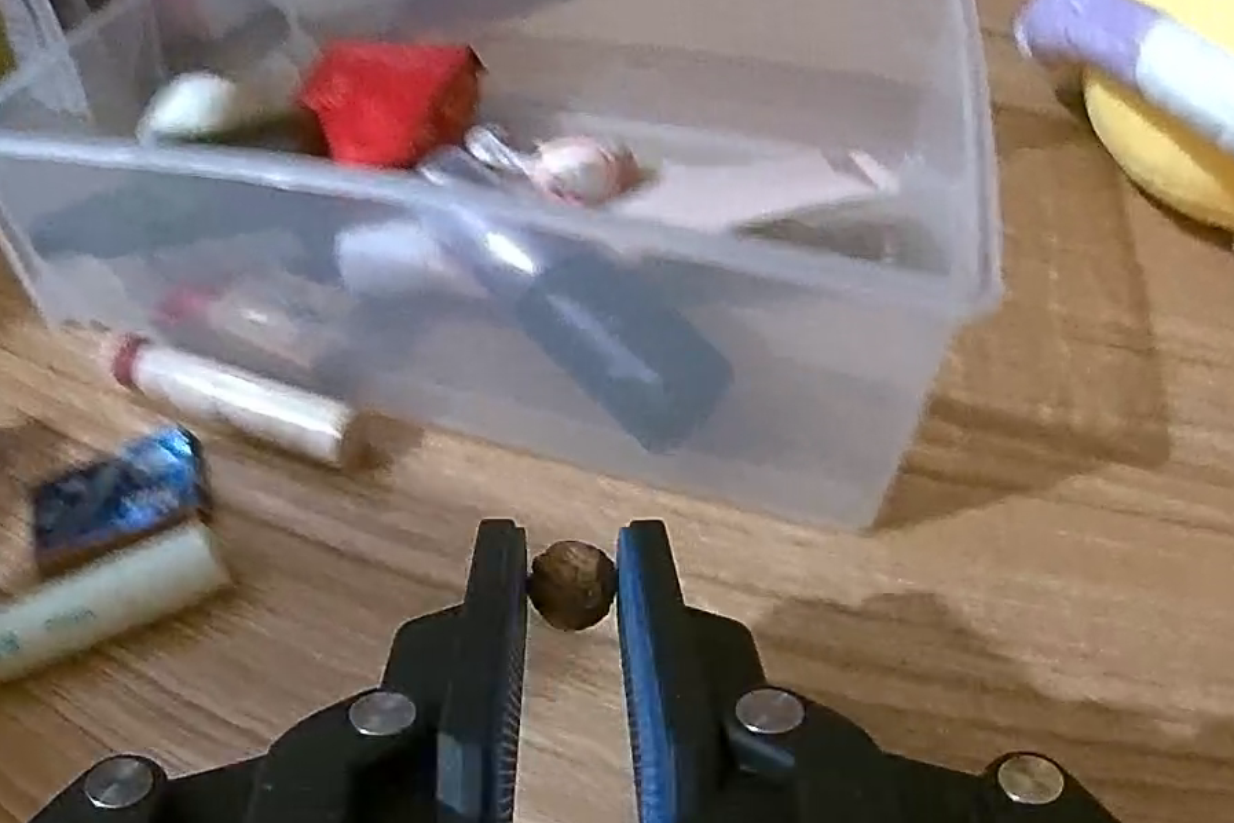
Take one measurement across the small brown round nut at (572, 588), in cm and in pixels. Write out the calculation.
Physical size ≈ 1.3 cm
Edge pixels: (572, 540), (572, 631)
Apparent size = 631 - 540 = 91 px
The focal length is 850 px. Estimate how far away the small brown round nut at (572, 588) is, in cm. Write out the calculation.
Depth = focal length * physical size / apparent size = 850 * 1.3 / 91 = 12.1 cm
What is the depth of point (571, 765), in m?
0.14
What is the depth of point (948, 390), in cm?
19.9
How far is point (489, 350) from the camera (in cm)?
17.4
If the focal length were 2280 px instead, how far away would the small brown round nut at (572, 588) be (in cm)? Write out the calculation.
Depth = focal length * physical size / apparent size = 2280 * 1.3 / 91 = 32.6 cm
